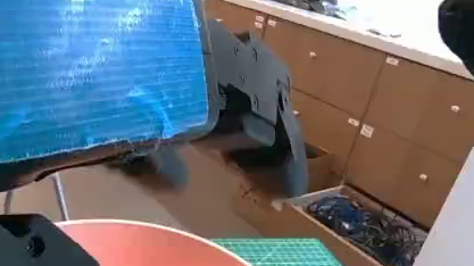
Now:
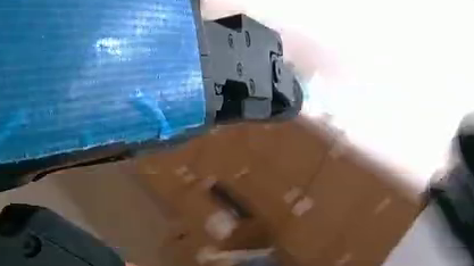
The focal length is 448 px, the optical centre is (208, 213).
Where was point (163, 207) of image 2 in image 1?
[223, 167]
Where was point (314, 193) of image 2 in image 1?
[372, 119]
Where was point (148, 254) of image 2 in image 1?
[216, 216]
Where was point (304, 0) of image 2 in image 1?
out of view
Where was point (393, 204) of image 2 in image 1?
[465, 108]
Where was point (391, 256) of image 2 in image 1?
[466, 163]
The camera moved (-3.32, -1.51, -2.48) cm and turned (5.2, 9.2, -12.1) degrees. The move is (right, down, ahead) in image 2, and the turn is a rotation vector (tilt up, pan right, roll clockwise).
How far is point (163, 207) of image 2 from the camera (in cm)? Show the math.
Match in image 1: (223, 167)
Lens distortion: small
With the camera's turn undone = (223, 167) rotated by (-5.2, -9.2, 12.1) degrees = (156, 204)
Shift in x = 156 - 163 = -7 px, too small to triangulate
Depth ≈ 235.7 cm
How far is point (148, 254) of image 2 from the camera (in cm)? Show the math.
Match in image 1: (216, 216)
Lens distortion: small
With the camera's turn undone = (216, 216) rotated by (-5.2, -9.2, 12.1) degrees = (139, 251)
Shift in x = 139 - 148 = -9 px, too small to triangulate
Depth ≈ 189.5 cm
